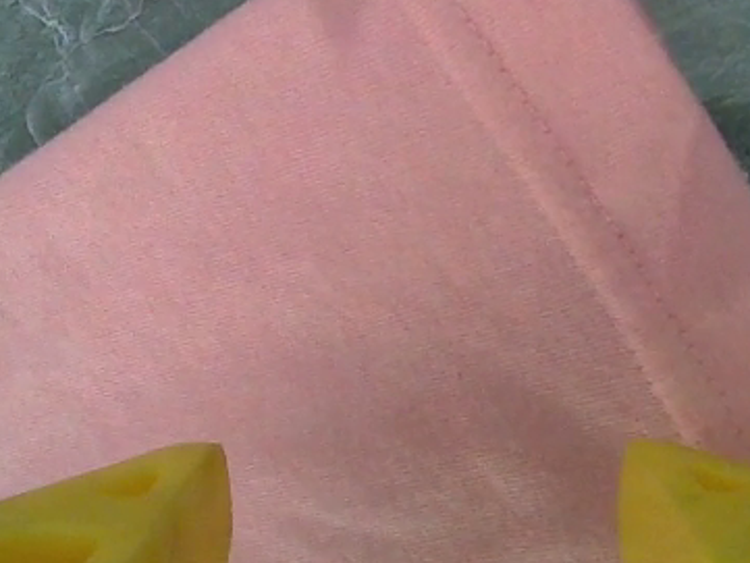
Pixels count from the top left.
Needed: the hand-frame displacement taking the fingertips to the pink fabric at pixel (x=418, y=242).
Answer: 0.001 m to the left, then 0.017 m up, then 0.024 m forward
